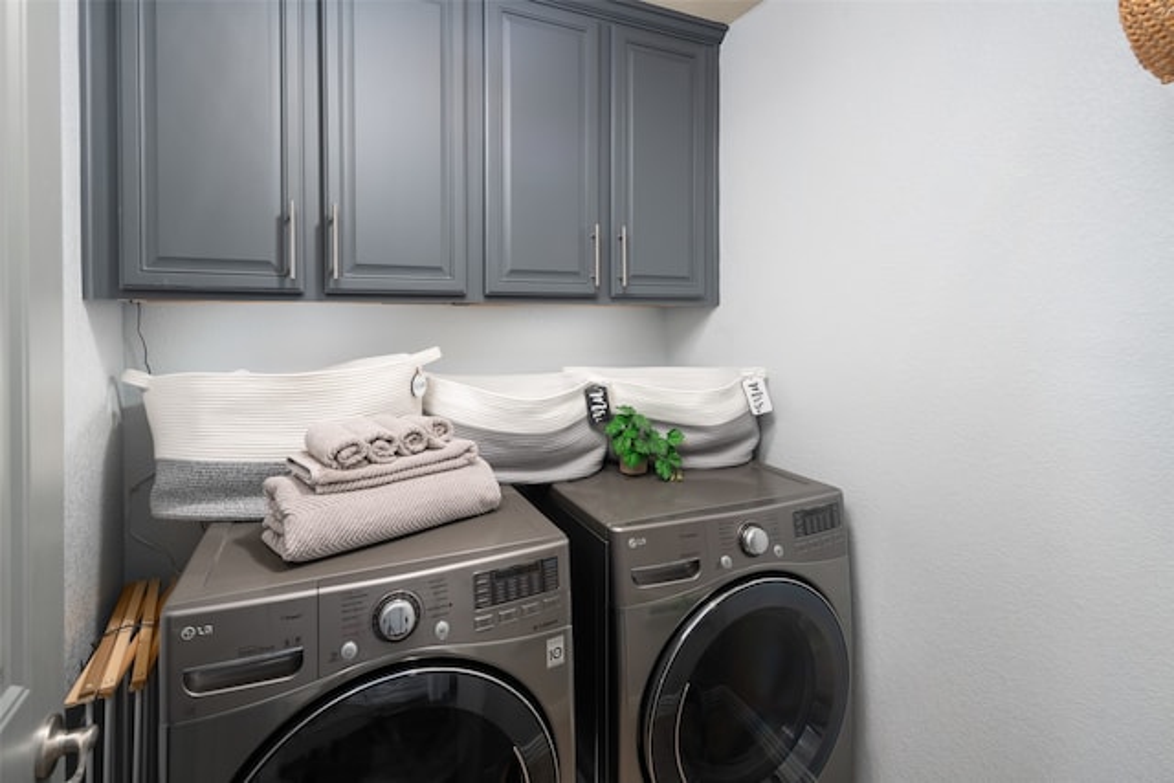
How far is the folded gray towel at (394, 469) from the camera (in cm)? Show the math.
Edges: (289, 474), (477, 457)
Real span ≈ 36.6 cm
Span in pixels = √((477 − 289)² + (474 − 457)²) = 189 px
Focal length ≈ 560 px
Distance from the camera = focal length × real span ÷ span in pixels = 560 × 36.6 ÷ 189 = 108.4 cm
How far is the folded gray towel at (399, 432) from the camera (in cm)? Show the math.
Edges: (374, 423), (425, 423)
Real span ≈ 10.7 cm
Span in pixels = 425 − 374 = 51 px
Distance from the camera = focal length × real span ÷ span in pixels = 560 × 10.7 ÷ 51 = 117.5 cm
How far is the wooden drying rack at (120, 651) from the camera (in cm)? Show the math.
Edges: (156, 578), (89, 702)
Real span ≈ 26.9 cm
Span in pixels = √((156 − 89)² + (702 − 578)²) = 141 px
Distance from the camera = focal length × real span ÷ span in pixels = 560 × 26.9 ÷ 141 = 106.8 cm
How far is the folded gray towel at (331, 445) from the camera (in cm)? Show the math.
Edges: (304, 443), (366, 444)
Real span ≈ 11.7 cm
Span in pixels = √((366 − 304)² + (444 − 443)²) = 62 px
Distance from the camera = focal length × real span ÷ span in pixels = 560 × 11.7 ÷ 62 = 105.7 cm
